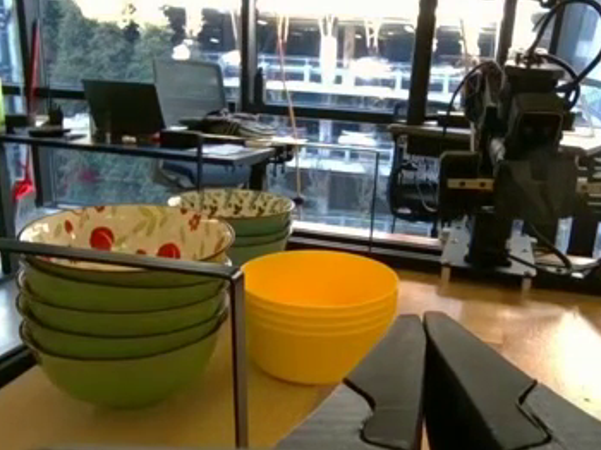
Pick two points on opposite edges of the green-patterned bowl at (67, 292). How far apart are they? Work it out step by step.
Real span ≈ 9.2 cm
Opposite edges: (28, 287), (203, 299)
Span in the image = √((203 - 28)² + (299 - 287)²) = 175 px
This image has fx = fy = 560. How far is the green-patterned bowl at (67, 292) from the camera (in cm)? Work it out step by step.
Distance = focal length · real span / span in the image = 560 · 9.2 / 175 = 29.4 cm
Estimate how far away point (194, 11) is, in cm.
320.1
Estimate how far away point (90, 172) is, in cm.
346.2
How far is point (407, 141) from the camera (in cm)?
127.5
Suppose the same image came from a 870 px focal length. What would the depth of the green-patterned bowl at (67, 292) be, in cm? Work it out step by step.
Distance = focal length · real span / span in the image = 870 · 9.2 / 175 = 45.7 cm
